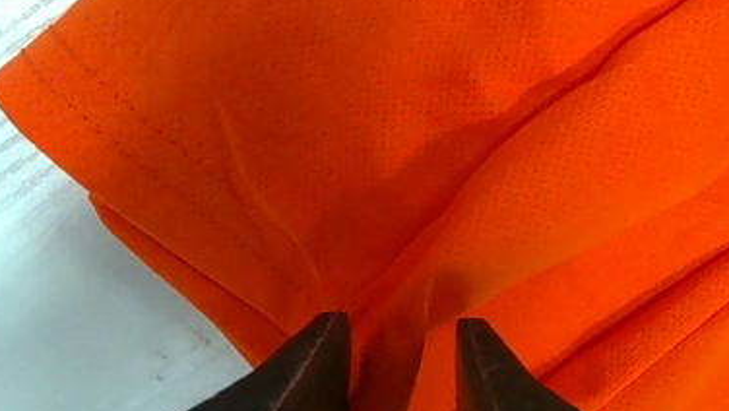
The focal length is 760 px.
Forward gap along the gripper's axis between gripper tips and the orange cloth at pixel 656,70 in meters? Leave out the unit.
0.041

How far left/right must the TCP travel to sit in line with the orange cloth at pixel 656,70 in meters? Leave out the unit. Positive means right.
0.050

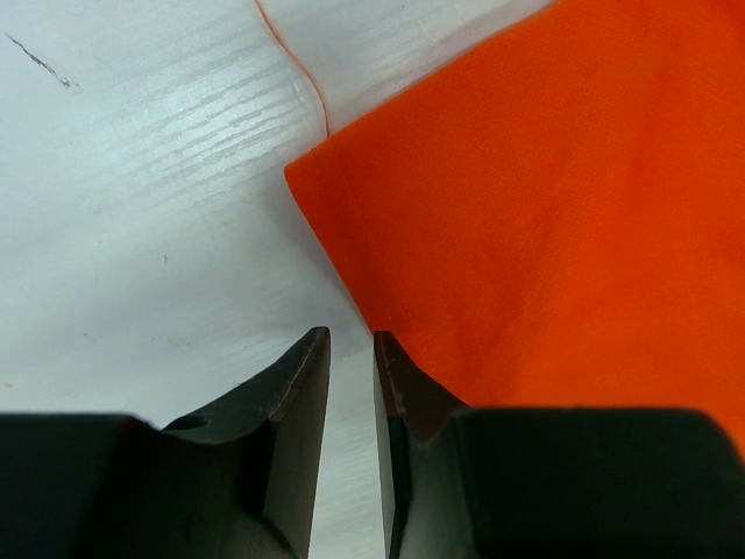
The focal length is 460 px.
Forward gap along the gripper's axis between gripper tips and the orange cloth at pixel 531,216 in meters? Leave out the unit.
0.029

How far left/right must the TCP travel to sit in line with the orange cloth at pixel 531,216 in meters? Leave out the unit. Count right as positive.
0.057

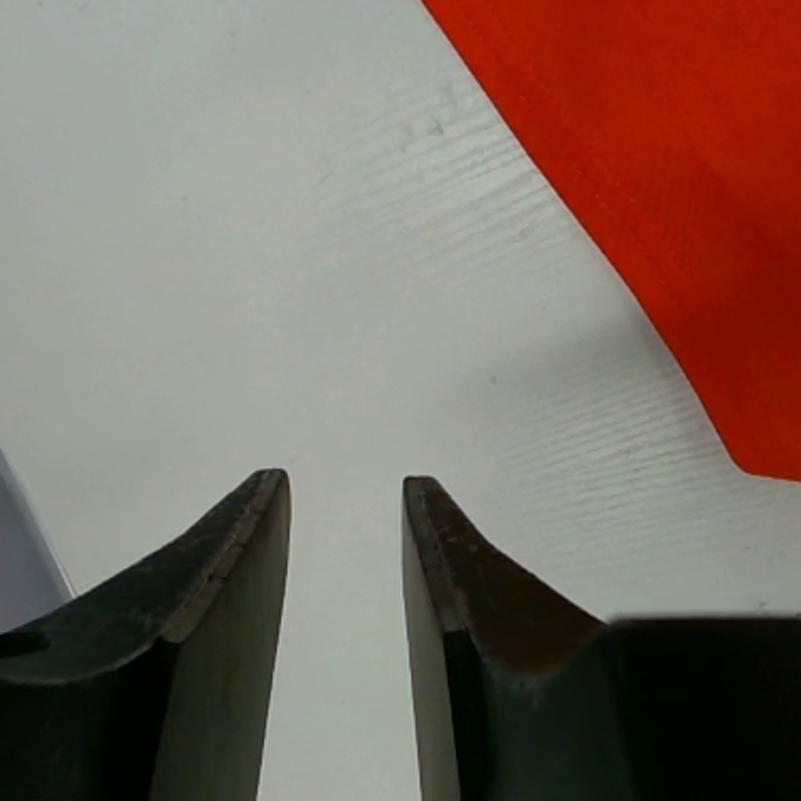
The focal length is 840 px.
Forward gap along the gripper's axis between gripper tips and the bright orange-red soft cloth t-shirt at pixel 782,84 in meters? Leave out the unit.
0.115

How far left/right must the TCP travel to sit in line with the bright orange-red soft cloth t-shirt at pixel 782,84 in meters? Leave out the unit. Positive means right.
0.110

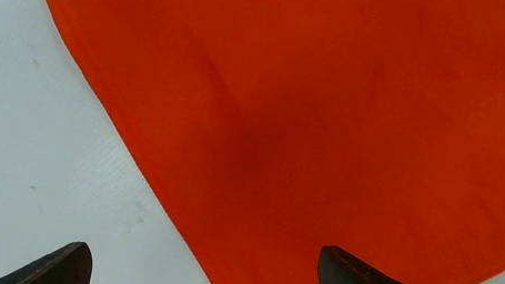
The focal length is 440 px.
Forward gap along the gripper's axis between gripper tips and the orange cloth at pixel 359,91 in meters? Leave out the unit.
0.158

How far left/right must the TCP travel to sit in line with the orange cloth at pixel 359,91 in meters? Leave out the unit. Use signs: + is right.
0.097

